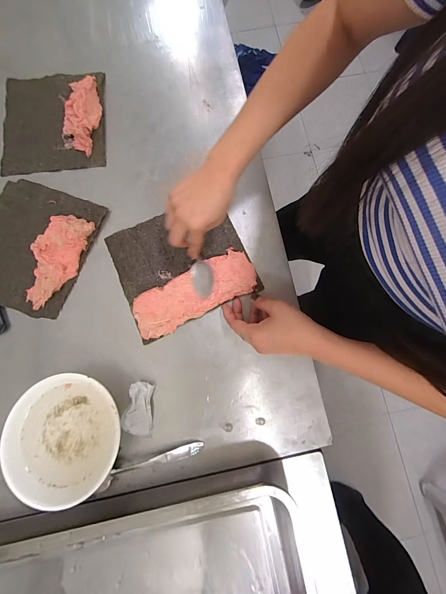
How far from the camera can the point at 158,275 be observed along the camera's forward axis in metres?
0.455

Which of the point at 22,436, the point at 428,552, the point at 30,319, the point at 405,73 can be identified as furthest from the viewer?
the point at 428,552

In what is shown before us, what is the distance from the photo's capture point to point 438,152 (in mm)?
140

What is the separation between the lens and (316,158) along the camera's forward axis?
127.7 centimetres

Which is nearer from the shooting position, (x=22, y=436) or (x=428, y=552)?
(x=22, y=436)

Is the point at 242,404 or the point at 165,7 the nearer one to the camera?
the point at 242,404

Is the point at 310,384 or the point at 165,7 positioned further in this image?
the point at 165,7

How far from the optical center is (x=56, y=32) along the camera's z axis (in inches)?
19.13

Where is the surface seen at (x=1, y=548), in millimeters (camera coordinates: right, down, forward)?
(-251, 275, 389)

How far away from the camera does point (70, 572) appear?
0.430 meters

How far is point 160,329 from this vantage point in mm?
444

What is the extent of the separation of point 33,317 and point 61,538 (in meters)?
0.275

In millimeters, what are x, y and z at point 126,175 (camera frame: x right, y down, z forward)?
(-167, -217, 466)

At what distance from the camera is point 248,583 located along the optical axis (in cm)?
43.7

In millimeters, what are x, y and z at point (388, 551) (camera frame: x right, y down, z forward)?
(456, 673, 914)

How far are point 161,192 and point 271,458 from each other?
0.430m

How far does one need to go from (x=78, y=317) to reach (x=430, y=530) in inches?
56.07

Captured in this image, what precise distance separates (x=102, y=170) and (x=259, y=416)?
0.465 m

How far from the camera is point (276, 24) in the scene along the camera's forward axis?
1348 millimetres

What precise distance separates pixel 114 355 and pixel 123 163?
317 millimetres

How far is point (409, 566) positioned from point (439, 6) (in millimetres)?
1180

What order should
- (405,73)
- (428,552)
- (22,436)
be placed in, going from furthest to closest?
(428,552)
(22,436)
(405,73)

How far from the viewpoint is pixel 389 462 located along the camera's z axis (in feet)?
4.078
